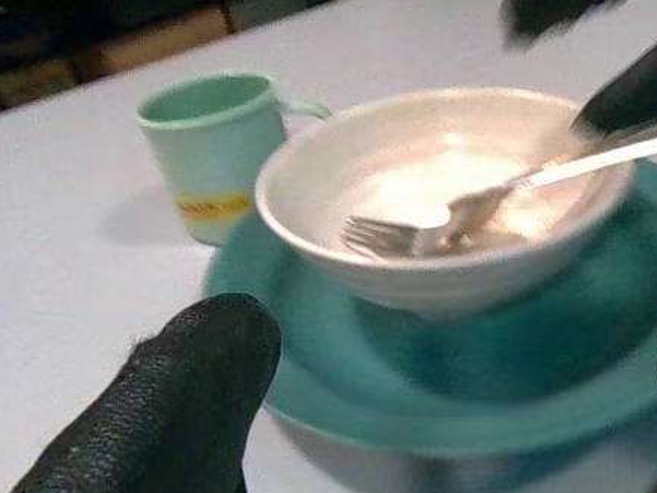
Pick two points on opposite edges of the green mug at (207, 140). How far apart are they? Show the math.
Physical size ≈ 8.4 cm
Endpoints: (169, 188), (262, 73)
Size in the image = √((262 - 169)² + (188 - 73)²) = 148 px
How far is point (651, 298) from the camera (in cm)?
25.5
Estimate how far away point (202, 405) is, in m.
0.072
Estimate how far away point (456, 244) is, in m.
0.272
